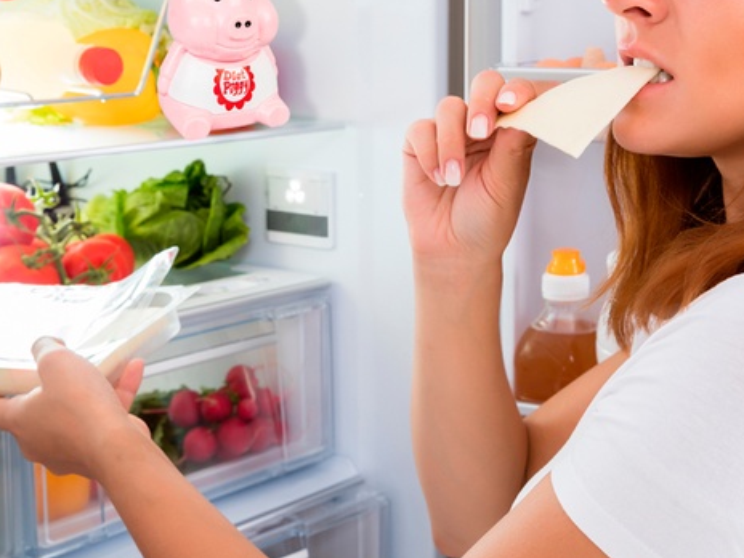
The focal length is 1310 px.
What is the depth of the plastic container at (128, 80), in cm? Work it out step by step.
Edge pixels: (57, 108), (161, 108)
Physical size ≈ 14.1 cm
Size in pixels = 161 - 57 = 104 px
Depth = focal length * physical size / size in pixels = 1310 * 14.1 / 104 = 177.6 cm
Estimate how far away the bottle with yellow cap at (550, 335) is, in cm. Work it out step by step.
Edge pixels: (578, 249), (522, 403)
Physical size ≈ 20.7 cm
Size in pixels = sqrt((578 - 522)^2 + (403 - 249)^2) = 164 px
Depth = focal length * physical size / size in pixels = 1310 * 20.7 / 164 = 165.3 cm
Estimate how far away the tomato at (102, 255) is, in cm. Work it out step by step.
Edge pixels: (61, 258), (135, 258)
Physical size ≈ 9.7 cm
Size in pixels = 135 - 61 = 74 px
Depth = focal length * physical size / size in pixels = 1310 * 9.7 / 74 = 171.7 cm
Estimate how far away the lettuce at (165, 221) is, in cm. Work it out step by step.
Edge pixels: (92, 229), (228, 180)
Physical size ≈ 20.7 cm
Size in pixels = sqrt((228 - 92)^2 + (229 - 180)^2) = 145 px
Depth = focal length * physical size / size in pixels = 1310 * 20.7 / 145 = 187.0 cm
